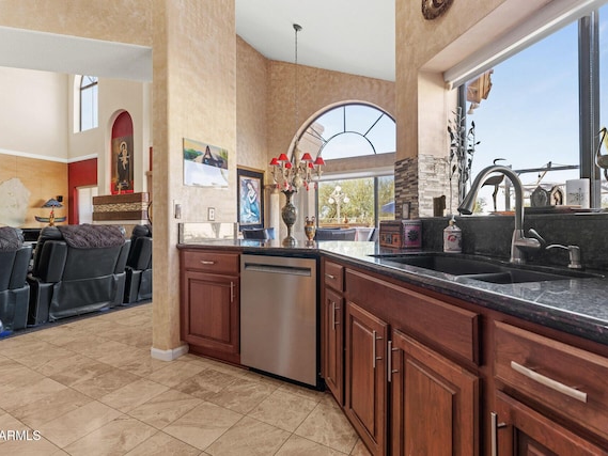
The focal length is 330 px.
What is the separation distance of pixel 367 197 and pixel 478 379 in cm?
741

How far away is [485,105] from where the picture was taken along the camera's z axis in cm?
238

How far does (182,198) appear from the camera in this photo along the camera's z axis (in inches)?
106

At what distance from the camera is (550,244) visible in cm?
131

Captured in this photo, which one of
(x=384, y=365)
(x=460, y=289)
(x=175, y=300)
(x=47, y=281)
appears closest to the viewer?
(x=460, y=289)

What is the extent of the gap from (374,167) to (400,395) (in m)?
6.71

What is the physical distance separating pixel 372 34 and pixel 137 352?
5.31 meters

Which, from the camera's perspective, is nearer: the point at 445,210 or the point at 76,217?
the point at 445,210

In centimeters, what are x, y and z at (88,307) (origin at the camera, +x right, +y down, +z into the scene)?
(-248, 91, 381)

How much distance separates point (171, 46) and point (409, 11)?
1.87 metres

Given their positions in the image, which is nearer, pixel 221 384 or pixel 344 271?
pixel 344 271

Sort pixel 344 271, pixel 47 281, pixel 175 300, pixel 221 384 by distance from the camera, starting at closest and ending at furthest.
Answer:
pixel 344 271 → pixel 221 384 → pixel 175 300 → pixel 47 281

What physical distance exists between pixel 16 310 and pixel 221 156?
2.48 meters

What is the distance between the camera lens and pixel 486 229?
1.65 meters

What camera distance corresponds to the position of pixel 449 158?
2.48 metres

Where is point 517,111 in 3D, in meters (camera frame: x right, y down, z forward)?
(1.39, -0.76, 2.13)

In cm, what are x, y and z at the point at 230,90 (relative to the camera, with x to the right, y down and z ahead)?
(-72, -135, 323)

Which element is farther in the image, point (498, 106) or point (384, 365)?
point (498, 106)

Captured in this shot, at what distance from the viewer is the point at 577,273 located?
1.09 metres

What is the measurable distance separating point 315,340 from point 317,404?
0.36 metres

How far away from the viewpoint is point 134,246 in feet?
14.0

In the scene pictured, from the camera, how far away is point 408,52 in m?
2.56

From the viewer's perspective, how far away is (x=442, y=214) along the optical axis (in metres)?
2.22
